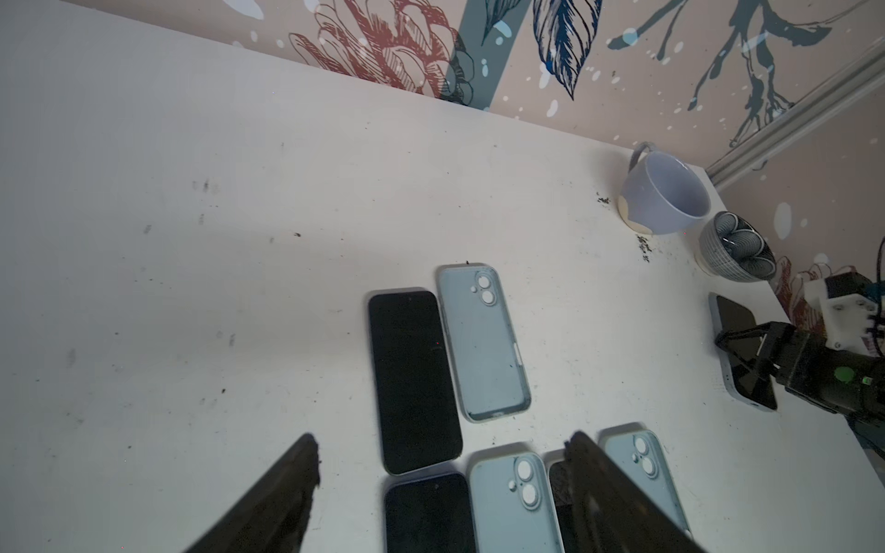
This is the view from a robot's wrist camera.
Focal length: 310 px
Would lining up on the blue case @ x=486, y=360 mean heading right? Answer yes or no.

Yes.

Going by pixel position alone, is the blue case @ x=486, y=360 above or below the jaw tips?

Above.

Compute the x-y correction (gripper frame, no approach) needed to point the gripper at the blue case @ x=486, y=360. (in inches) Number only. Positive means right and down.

[2.0, 5.4]

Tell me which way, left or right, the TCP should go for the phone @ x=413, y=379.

left

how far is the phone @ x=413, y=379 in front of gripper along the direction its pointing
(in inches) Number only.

6.0

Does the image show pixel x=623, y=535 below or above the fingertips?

Below.

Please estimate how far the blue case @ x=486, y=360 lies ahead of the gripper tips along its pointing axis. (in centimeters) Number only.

18.8

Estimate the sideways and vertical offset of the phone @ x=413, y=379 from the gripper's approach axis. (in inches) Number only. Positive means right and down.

[-0.9, 4.9]

